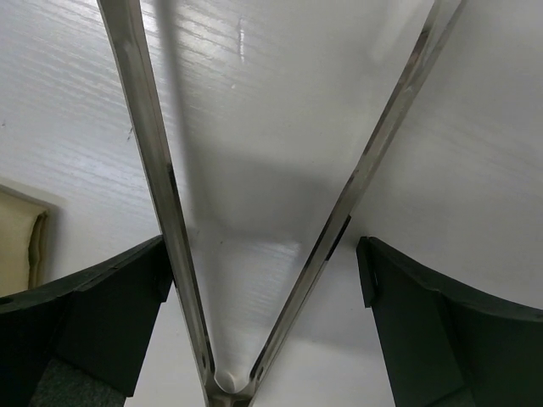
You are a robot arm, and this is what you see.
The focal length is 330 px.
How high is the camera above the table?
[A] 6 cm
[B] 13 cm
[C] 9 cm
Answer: [B]
